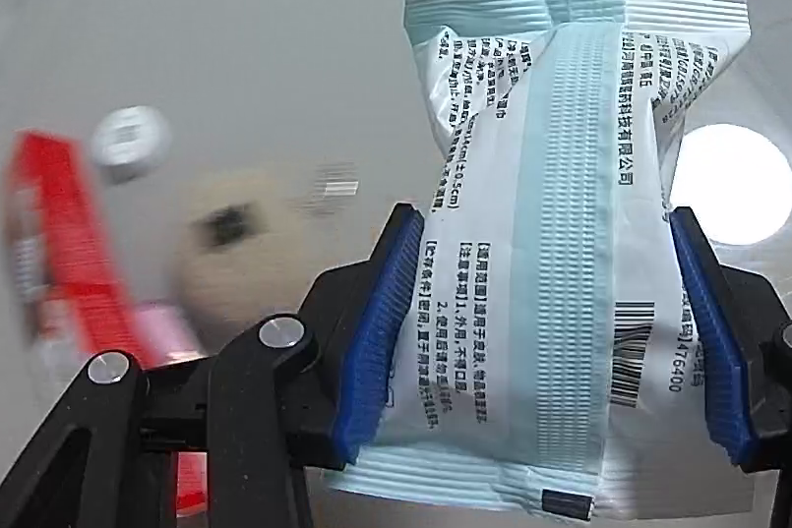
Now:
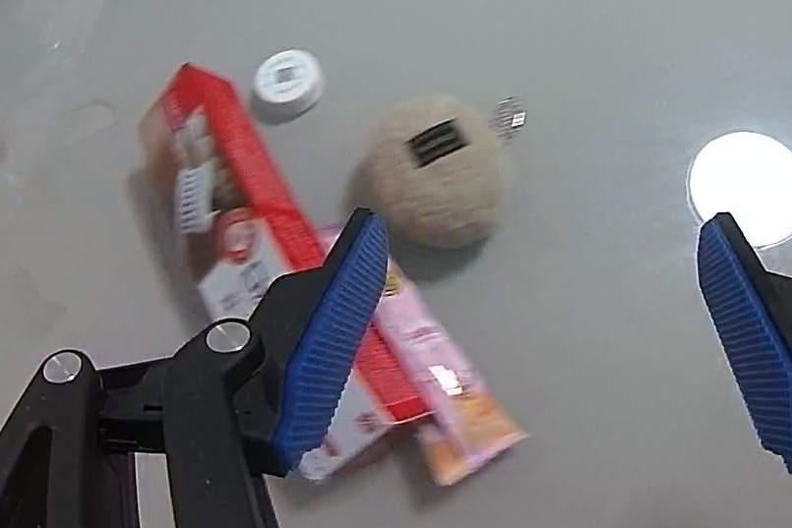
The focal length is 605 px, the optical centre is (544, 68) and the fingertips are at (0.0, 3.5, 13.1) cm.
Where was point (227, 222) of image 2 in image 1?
[49, 299]
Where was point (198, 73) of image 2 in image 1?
[38, 139]
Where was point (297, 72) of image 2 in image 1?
[139, 131]
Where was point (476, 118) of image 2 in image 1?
[281, 199]
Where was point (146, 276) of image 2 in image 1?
[11, 332]
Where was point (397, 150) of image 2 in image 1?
[200, 234]
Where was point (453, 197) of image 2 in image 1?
[240, 288]
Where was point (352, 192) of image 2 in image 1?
[179, 260]
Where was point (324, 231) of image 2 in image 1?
[141, 306]
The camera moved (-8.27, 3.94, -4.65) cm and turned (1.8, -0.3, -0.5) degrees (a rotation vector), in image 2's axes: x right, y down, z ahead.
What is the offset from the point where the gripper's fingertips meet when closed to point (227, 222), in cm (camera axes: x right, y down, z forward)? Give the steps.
In image 1: (49, 299)
Lens distortion: too large to triangulate
Estimated depth ~ 23.3 cm
Right of the camera ~ -13.9 cm
Down from the camera ~ 6.8 cm
Offset = (right, down, depth) - fingertips = (-13.9, 6.8, 23.3) - (0.0, 3.5, 13.1) = (-13.9, 3.3, 10.2) cm
If I closed now, would that point be between the fingertips? no
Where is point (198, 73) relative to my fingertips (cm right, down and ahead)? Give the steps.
In image 1: (38, 139)
Lens distortion: too large to triangulate
Estimated depth ~ 27.7 cm
Right of the camera ~ -18.0 cm
Down from the camera ~ 0.3 cm
Offset = (right, down, depth) - fingertips = (-18.0, 0.3, 27.7) - (0.0, 3.5, 13.1) = (-18.0, -3.2, 14.6) cm
If I closed now, would that point be between the fingertips? no
